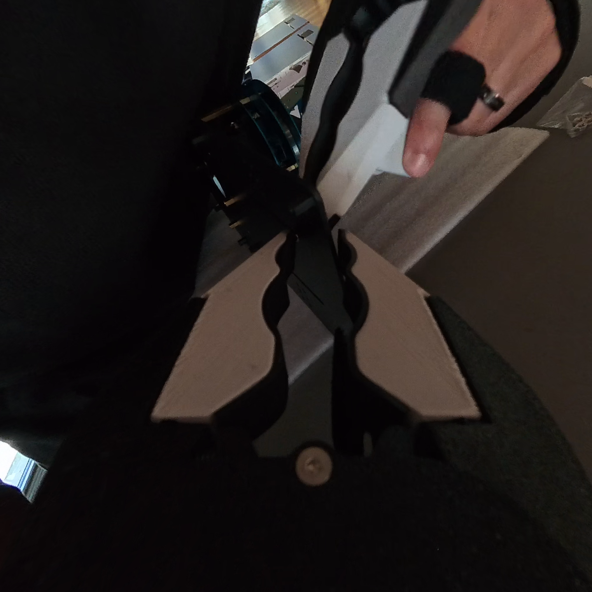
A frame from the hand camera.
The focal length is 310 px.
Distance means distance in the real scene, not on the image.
distance the spot at pixel (357, 430) to the spot at pixel (461, 250): 13.4 cm
camera-to-spot at pixel (461, 250) distance: 20.4 cm
camera range to the spot at pixel (251, 357): 7.8 cm
camera-to-spot at pixel (265, 401) distance: 7.4 cm
the spot at pixel (123, 75) distance from lens: 17.5 cm
